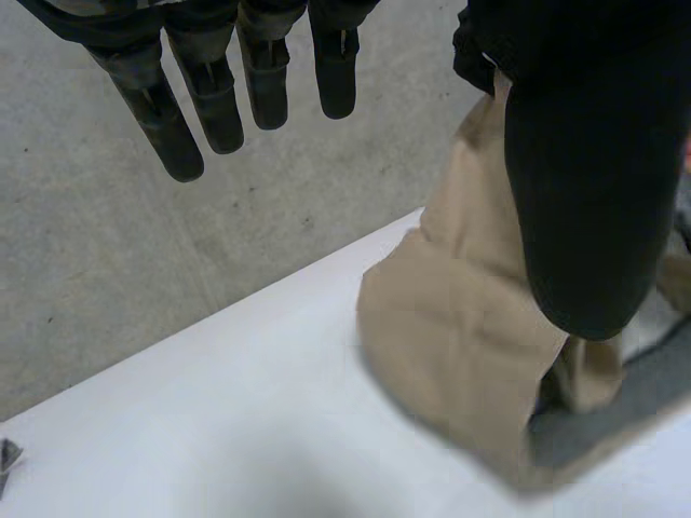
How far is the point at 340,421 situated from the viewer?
13.06 inches

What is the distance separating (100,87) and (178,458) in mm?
514

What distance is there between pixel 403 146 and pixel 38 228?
0.654m

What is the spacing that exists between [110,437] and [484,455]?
364mm

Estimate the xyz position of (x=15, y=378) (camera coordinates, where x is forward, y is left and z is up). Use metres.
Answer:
(0.566, 0.446, -0.156)

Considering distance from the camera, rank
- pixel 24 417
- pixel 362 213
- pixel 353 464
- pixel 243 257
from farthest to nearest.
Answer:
1. pixel 362 213
2. pixel 243 257
3. pixel 24 417
4. pixel 353 464

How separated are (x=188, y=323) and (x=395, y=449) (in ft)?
1.606

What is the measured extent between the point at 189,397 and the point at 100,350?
25.8cm

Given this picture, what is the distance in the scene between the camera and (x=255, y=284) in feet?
2.423

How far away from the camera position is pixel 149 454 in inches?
14.66

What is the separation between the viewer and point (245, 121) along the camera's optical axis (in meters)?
0.701

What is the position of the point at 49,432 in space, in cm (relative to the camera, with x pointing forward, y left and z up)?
(48.1, 34.0, -19.4)

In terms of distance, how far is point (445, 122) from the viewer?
945 mm

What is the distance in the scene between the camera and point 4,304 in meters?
0.553

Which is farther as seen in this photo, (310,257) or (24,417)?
(310,257)

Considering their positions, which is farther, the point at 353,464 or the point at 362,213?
the point at 362,213

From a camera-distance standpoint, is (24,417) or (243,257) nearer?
(24,417)

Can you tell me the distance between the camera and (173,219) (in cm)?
65.7

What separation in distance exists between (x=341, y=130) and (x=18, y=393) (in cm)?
65.5

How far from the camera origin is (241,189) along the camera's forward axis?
0.711 metres

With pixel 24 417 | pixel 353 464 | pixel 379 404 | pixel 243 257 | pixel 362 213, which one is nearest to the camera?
pixel 353 464

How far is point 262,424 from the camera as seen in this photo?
36.0cm

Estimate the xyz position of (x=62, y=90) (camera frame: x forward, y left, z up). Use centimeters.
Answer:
(56.5, 38.2, 23.2)
